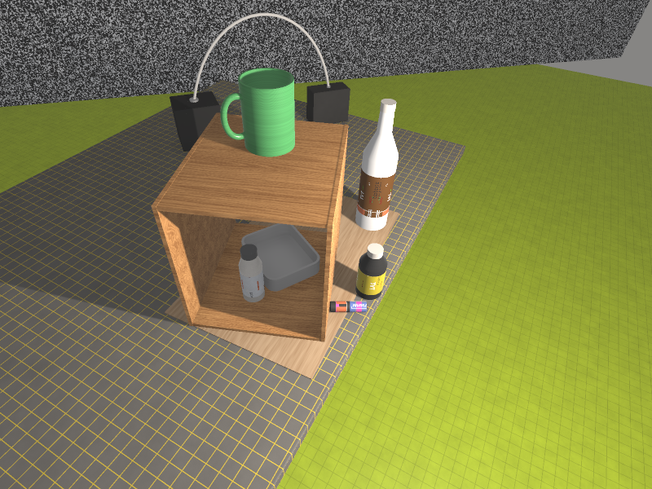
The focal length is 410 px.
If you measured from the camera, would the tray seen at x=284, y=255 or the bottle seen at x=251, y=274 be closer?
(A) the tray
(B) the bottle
(B) the bottle
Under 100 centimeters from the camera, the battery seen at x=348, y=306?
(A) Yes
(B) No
(A) Yes
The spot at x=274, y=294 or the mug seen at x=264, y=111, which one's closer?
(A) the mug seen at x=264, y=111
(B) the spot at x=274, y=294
(A) the mug seen at x=264, y=111
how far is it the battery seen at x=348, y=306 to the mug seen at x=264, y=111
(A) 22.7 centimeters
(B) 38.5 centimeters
(B) 38.5 centimeters
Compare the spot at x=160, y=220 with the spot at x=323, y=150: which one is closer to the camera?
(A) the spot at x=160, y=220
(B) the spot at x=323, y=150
(A) the spot at x=160, y=220
